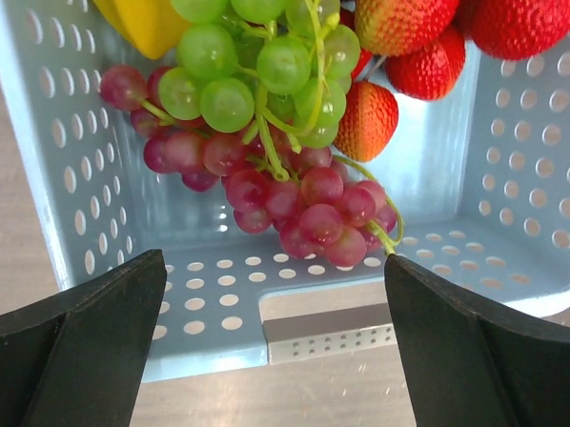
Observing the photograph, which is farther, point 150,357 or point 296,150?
point 296,150

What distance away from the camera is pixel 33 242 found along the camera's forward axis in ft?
0.622

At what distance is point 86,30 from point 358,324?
0.157 metres

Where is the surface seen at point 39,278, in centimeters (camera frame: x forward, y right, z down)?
(19.6, -13.2, 3.5)

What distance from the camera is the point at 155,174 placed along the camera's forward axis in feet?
0.615

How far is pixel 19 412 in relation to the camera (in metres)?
0.066

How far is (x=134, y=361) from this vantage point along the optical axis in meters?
0.116

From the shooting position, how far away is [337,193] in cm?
16.3

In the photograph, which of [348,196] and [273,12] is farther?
[348,196]

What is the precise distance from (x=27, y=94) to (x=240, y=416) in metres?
0.234

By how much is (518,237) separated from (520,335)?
0.150 meters

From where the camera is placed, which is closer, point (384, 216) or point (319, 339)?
point (319, 339)

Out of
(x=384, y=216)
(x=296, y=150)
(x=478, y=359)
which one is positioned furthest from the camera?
(x=384, y=216)

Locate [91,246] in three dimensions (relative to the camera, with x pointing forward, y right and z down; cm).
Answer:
(14.1, -7.4, 1.3)

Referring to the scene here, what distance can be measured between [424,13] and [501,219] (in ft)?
0.385

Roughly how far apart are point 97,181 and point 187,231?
0.060 metres

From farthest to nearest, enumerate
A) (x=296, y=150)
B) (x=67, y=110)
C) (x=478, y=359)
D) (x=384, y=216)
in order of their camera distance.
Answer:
(x=384, y=216) → (x=296, y=150) → (x=67, y=110) → (x=478, y=359)

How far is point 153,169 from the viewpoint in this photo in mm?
174

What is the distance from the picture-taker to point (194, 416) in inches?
9.70

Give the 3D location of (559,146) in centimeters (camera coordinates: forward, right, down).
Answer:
(17.2, 12.6, -3.1)

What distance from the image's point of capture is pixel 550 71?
0.565 ft

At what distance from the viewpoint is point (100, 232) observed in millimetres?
149

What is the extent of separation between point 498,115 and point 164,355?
7.84 inches
